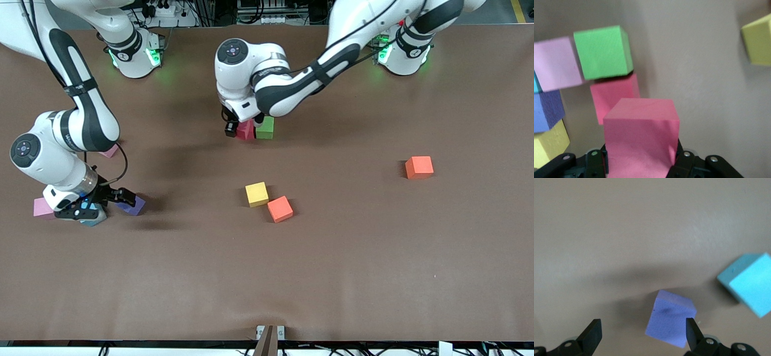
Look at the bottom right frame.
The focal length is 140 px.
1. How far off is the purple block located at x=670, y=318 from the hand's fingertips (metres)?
approx 0.053 m
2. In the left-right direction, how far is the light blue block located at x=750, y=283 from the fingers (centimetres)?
Estimate: 13.8 cm to the right.
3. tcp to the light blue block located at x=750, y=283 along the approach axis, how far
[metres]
About 0.024 m.
